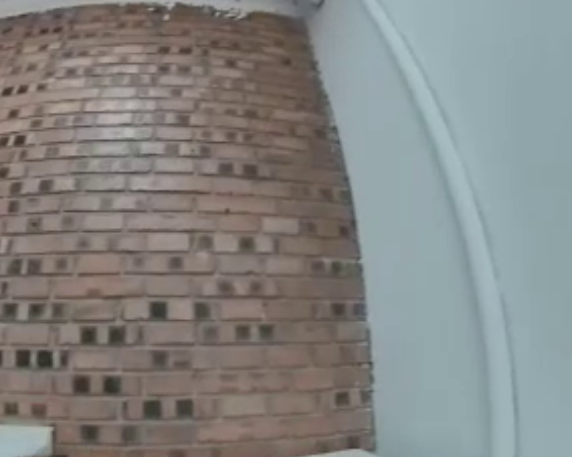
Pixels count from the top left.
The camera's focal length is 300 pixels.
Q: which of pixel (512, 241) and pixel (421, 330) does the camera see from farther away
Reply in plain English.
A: It would be pixel (421, 330).
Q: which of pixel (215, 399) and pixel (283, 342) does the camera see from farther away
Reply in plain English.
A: It would be pixel (283, 342).
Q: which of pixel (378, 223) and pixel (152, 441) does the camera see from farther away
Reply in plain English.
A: It would be pixel (378, 223).
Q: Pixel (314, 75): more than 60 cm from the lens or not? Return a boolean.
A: True
